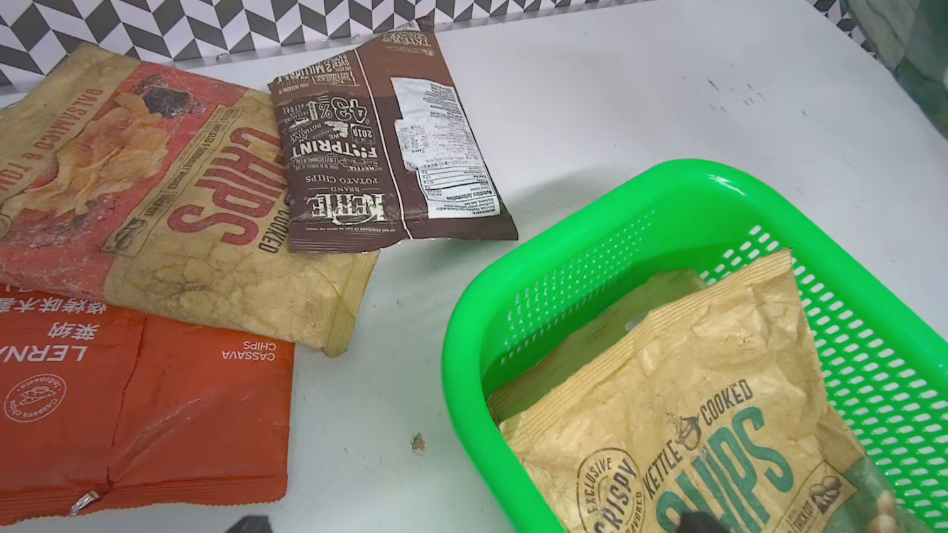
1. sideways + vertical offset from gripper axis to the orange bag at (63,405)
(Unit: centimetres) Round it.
left: 21 cm, then down: 7 cm
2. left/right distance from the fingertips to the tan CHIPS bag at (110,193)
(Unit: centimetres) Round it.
left: 22 cm
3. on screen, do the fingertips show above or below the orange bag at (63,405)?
below
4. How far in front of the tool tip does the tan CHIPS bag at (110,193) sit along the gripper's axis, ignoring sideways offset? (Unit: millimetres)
approximately 206 mm
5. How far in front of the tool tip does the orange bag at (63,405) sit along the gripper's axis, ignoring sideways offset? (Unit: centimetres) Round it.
approximately 11 cm
